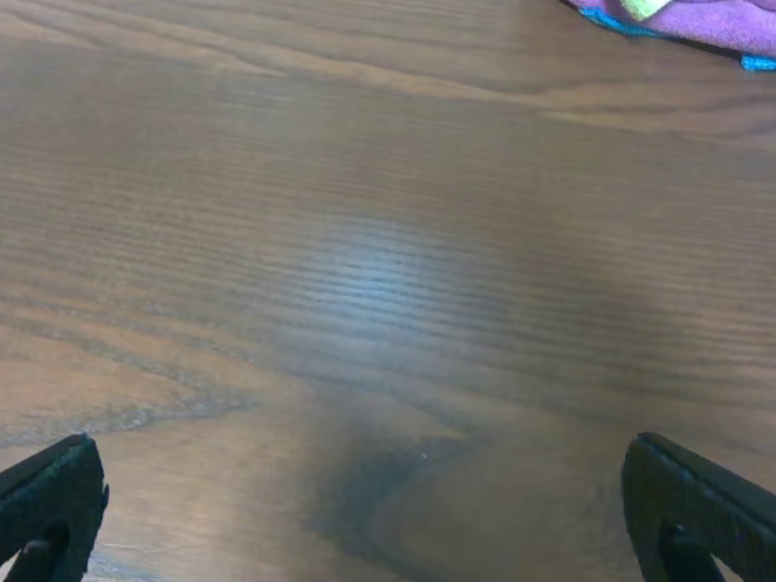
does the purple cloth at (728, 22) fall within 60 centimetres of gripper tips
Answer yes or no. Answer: yes
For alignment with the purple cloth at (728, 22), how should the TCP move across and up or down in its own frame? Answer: right 20.7 centimetres, then up 8.0 centimetres
